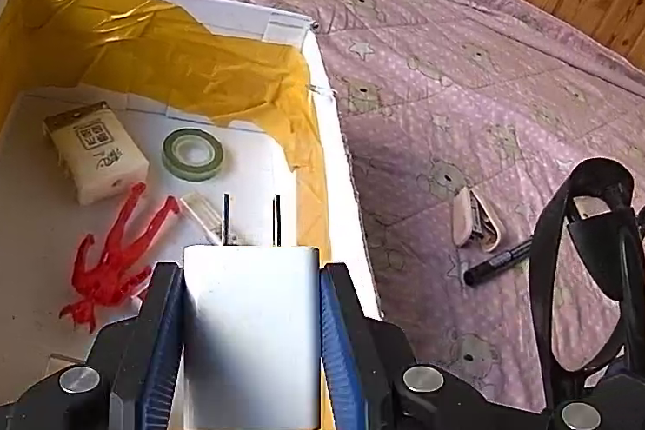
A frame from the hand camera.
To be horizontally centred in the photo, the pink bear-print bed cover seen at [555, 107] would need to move left.
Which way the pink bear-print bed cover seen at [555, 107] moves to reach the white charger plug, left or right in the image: left.
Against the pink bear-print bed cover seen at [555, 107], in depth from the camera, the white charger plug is closer.
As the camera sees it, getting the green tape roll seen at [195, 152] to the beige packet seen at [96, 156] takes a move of 0.067 metres to the left, 0.002 metres down and 0.053 metres back.
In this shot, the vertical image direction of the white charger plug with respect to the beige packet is down.
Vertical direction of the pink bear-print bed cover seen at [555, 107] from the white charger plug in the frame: up
